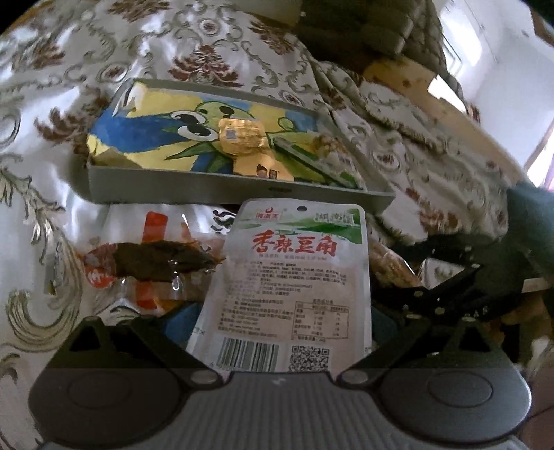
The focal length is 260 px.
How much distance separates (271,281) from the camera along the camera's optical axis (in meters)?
0.147

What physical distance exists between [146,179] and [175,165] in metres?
0.073

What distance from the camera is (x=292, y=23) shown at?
2.830ft

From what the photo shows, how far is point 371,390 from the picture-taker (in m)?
0.052

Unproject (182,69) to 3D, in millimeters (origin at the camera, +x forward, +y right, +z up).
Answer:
(399, -193, 337)

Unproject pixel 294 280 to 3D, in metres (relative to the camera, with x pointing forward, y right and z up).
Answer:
(0.147, 0.008, -0.023)

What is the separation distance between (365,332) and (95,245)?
6.88 inches

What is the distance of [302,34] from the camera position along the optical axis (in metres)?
0.709

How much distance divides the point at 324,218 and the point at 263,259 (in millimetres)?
54

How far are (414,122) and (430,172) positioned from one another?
17.9 centimetres

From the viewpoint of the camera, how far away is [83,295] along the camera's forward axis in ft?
0.379

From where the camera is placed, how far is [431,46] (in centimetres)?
63.9

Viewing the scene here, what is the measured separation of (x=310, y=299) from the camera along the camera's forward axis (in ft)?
0.453

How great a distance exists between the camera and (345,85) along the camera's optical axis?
0.603 m

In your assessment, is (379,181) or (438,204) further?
(438,204)

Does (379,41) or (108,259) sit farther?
(379,41)

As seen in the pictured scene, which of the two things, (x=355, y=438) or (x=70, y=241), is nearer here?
(x=355, y=438)

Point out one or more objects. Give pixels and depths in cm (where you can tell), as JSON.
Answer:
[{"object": "bedspread", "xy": [52, 172]}, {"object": "white pouch", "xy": [294, 283], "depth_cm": 14.6}, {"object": "jerky pack", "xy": [149, 262], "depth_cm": 13.8}, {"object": "box", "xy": [207, 188], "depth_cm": 20.4}]
